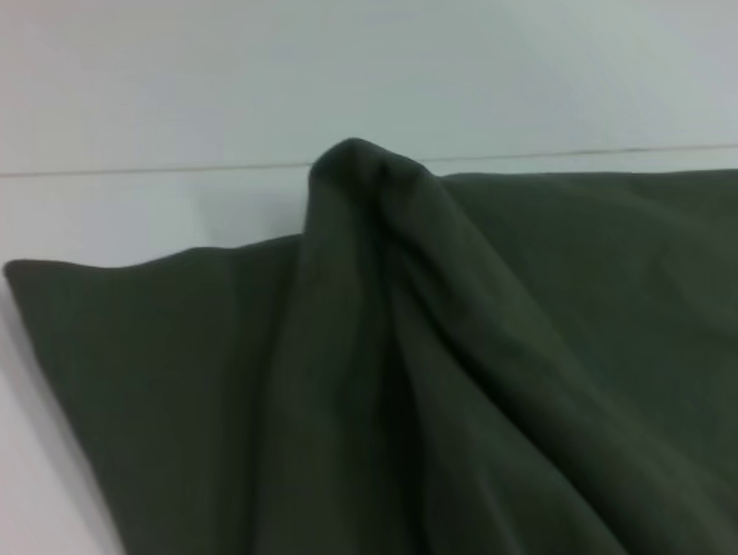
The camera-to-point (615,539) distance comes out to 25.5 cm.
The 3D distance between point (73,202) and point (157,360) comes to 8.5 cm.
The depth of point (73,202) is 31.3 cm.
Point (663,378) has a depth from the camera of 31.9 cm.
